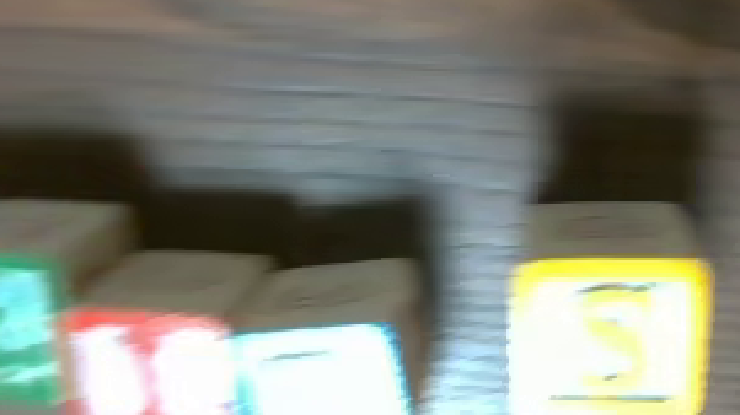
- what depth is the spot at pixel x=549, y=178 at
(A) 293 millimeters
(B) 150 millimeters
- (B) 150 millimeters
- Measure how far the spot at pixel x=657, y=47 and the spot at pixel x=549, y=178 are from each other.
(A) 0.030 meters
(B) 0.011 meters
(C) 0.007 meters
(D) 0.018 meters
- (A) 0.030 meters
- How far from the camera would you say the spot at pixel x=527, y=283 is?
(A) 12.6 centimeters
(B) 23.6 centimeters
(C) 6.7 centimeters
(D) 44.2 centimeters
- (A) 12.6 centimeters
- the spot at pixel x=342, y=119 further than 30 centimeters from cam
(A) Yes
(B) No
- (B) No
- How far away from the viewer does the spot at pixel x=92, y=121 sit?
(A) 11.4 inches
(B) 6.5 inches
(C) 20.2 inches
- (B) 6.5 inches
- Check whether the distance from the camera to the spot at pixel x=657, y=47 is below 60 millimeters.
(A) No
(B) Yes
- (A) No
